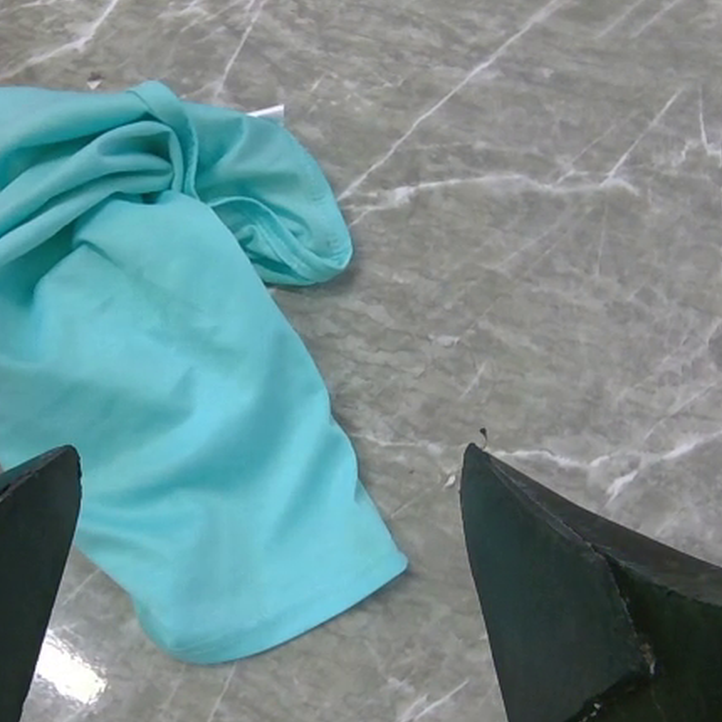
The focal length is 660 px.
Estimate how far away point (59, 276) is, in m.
0.345
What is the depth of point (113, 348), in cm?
33.7
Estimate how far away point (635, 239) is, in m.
0.406
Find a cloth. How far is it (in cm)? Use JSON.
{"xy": [81, 259], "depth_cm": 34.7}
